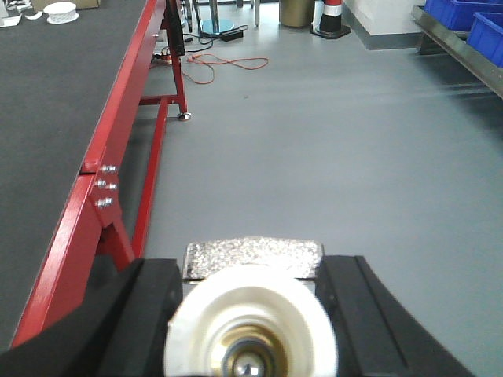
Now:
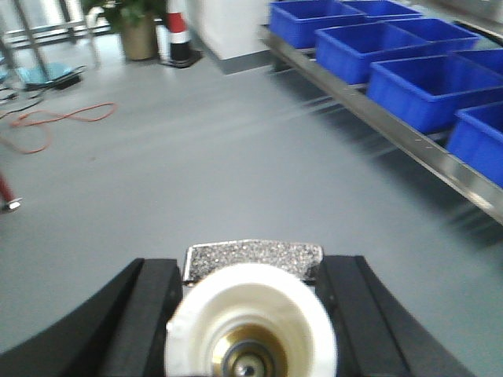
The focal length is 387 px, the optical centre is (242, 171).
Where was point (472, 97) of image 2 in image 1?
out of view
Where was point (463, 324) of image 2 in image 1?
[489, 320]
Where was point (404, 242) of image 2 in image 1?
[435, 236]
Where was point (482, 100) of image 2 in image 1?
out of view
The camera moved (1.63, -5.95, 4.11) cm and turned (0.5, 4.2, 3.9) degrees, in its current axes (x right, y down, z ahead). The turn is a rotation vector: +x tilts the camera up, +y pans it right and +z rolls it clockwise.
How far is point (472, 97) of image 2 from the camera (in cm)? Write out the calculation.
Match in image 1: out of view, so can't triangulate
Depth ~ 144.8 cm
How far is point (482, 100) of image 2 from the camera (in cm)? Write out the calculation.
Match in image 1: out of view, so can't triangulate
Depth ~ 147.7 cm
